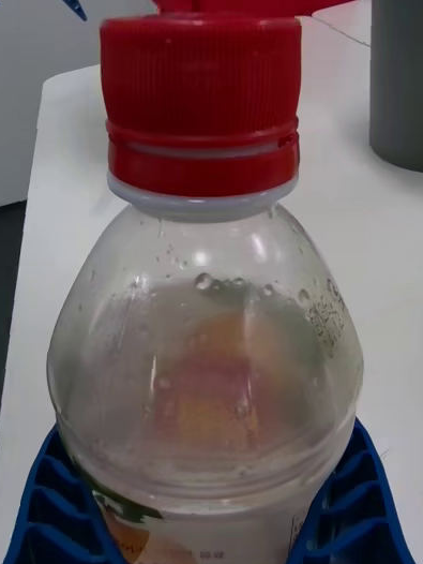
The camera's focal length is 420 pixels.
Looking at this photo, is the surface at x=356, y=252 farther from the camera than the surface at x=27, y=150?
nope
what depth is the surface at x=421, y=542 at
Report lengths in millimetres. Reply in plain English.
The surface at x=421, y=542 sits about 234 mm away.
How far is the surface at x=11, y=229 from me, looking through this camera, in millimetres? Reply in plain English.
Looks like 1808 mm.
